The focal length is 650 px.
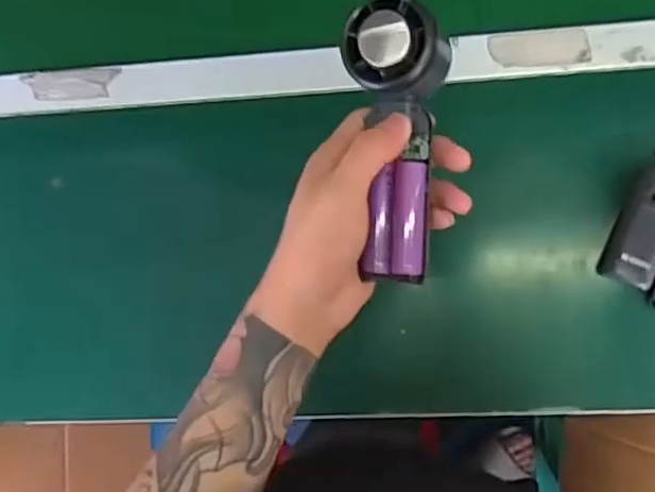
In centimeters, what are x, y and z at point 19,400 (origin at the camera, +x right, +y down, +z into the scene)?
(-33.0, 16.5, 72.4)

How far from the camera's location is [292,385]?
0.372m

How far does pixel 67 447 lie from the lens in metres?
1.099

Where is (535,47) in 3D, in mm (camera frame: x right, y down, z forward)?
(187, -179, 576)

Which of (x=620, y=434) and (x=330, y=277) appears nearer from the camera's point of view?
(x=330, y=277)

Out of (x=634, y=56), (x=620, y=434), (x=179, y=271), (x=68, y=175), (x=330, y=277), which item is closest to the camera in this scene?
(x=330, y=277)

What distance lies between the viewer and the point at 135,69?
0.632 meters

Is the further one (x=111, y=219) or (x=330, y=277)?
(x=111, y=219)

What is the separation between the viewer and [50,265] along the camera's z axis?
0.755 meters

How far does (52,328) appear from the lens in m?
0.763

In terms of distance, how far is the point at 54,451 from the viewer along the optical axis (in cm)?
108.2

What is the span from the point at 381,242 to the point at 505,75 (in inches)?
10.69

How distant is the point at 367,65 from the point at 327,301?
0.136 m

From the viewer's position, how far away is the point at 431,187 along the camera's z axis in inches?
15.24

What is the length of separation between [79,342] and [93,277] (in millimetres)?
78

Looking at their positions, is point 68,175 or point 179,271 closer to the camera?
point 68,175

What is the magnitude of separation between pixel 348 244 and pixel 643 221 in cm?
31.3

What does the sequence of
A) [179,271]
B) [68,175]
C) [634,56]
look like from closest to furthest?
[634,56], [68,175], [179,271]

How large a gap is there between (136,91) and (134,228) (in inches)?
9.93

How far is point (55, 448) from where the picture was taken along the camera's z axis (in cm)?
108.4

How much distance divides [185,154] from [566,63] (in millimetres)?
517

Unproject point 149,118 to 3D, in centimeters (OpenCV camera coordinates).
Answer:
(-22.9, -16.5, 85.4)

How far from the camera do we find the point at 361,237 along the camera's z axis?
0.368m
